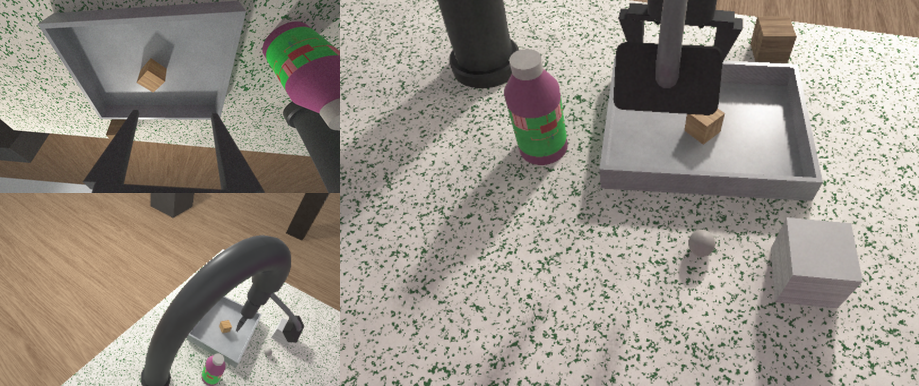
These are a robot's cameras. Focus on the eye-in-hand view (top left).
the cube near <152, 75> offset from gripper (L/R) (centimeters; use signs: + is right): -3.4
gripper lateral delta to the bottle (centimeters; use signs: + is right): 12.0
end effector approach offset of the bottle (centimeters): 4.3
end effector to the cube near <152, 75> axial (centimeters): 9.5
